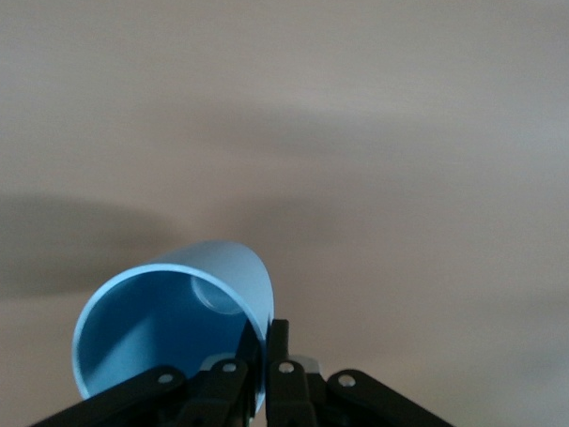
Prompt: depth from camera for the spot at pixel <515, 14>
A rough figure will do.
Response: about 364 mm

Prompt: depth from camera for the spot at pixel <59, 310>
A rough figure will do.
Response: about 289 mm

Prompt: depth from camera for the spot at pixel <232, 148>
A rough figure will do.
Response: about 302 mm

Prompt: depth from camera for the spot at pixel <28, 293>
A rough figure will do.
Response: about 278 mm

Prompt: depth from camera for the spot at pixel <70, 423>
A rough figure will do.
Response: about 93 mm

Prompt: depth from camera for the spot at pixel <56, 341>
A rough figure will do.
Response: about 295 mm

